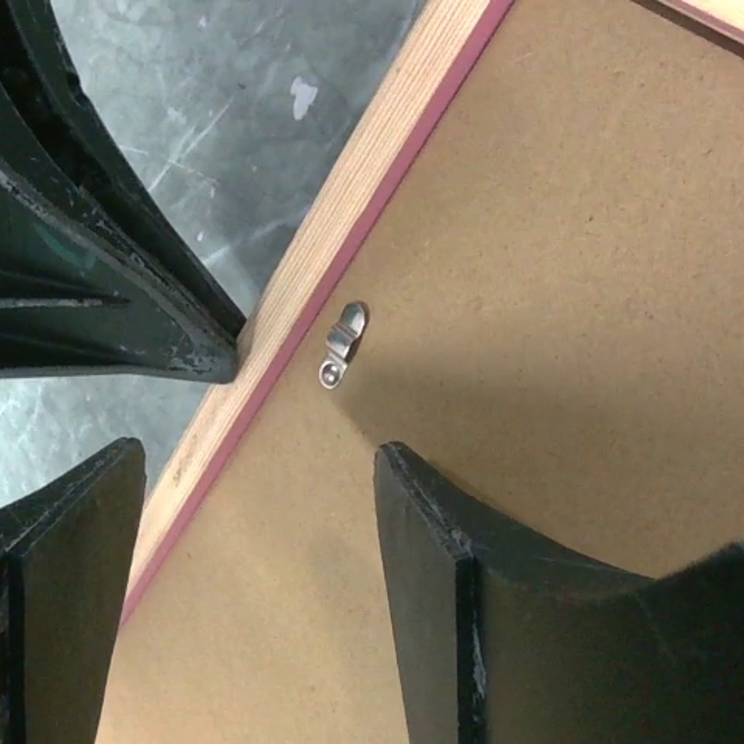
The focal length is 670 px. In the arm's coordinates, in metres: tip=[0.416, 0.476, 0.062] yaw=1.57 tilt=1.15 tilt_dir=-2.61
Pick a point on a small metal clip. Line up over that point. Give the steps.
Small metal clip: at (347, 332)
Spot straight below the gripper: (355, 446)
Gap right in the image ≈ 0.001 m
Gap up in the image ≈ 0.028 m
Image right, in the arm's axes = (cos(yaw), sin(yaw)) = (cos(1.57), sin(1.57)) = (0.001, 1.000)
Image up, in the arm's axes = (-sin(yaw), cos(yaw)) = (-1.000, 0.001)
Move = gap right · image right + gap up · image up = 0.001 · (0.001, 1.000) + 0.028 · (-1.000, 0.001) = (-0.028, 0.001) m
Target = tip + move = (0.416, 0.476) + (-0.028, 0.001) = (0.388, 0.477) m
Distance to move = √((-0.028)² + 0.001²) = 0.028 m
Lined up already (within 0.02 m)? 0.028 ≥ 0.02, so no
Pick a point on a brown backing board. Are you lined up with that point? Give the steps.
Brown backing board: at (640, 272)
Spot straight below the gripper: (355, 446)
Gap right in the image ≈ 0.069 m
Gap up in the image ≈ 0.035 m
Image right, in the arm's axes = (cos(yaw), sin(yaw)) = (cos(1.57), sin(1.57)) = (0.001, 1.000)
Image up, in the arm's axes = (-sin(yaw), cos(yaw)) = (-1.000, 0.001)
Move = gap right · image right + gap up · image up = 0.069 · (0.001, 1.000) + 0.035 · (-1.000, 0.001) = (-0.035, 0.069) m
Target = tip + move = (0.416, 0.476) + (-0.035, 0.069) = (0.381, 0.545) m
Distance to move = √((-0.035)² + 0.069²) = 0.077 m
Lined up (within 0.02 m)? 0.077 ≥ 0.02, so no
